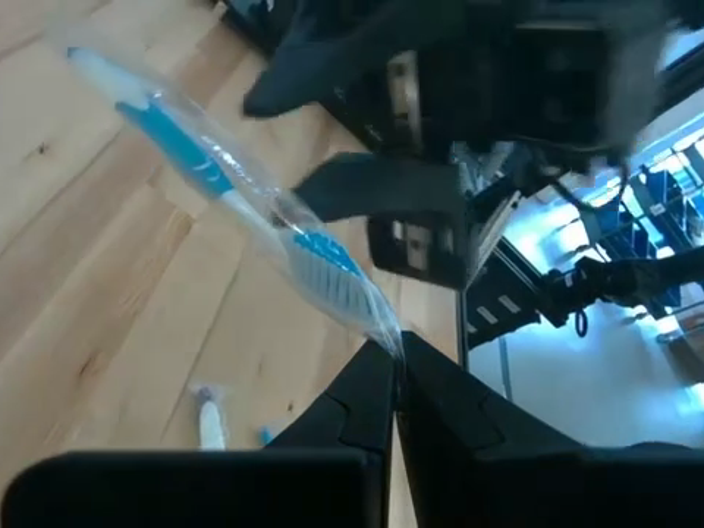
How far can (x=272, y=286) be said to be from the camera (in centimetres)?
38.2

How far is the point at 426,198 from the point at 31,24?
332 millimetres

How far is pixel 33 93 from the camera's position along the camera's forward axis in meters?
0.311

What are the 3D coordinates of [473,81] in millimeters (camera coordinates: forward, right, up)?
(184, 47, 71)

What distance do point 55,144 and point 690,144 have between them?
4704mm

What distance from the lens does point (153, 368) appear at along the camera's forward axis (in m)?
0.278

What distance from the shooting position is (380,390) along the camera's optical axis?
7.5 centimetres

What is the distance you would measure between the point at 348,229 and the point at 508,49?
0.332 m

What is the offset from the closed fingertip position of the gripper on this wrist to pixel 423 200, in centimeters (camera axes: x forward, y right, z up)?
(7.7, 1.8, 4.5)

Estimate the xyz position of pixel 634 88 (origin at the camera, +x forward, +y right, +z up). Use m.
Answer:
(0.167, 0.100, 0.062)

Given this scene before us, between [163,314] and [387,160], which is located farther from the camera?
[163,314]

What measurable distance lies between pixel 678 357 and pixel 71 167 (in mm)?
5606

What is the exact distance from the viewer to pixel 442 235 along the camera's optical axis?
0.711ft

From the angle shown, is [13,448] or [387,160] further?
[13,448]

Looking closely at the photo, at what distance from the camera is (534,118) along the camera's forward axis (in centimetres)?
18.4

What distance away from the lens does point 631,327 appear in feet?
14.786

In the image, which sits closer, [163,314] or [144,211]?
[163,314]

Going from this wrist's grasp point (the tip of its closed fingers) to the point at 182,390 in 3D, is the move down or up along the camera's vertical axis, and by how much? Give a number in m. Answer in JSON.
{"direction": "down", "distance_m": 0.057}

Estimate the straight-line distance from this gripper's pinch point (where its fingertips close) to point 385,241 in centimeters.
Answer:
13.8

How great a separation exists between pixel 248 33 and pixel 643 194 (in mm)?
4276

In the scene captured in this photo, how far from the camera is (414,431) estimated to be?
8.4 cm

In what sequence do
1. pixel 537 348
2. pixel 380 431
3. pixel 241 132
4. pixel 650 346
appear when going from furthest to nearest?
pixel 650 346 → pixel 537 348 → pixel 241 132 → pixel 380 431

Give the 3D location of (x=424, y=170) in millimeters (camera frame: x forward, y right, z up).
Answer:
(182, 28, 36)

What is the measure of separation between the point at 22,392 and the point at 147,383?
62mm

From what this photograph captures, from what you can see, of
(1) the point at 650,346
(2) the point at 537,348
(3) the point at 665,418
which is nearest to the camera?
(2) the point at 537,348

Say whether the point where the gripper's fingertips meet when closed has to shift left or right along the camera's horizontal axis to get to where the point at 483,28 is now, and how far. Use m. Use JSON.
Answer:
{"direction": "right", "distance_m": 0.038}

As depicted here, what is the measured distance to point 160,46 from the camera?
16.83 inches
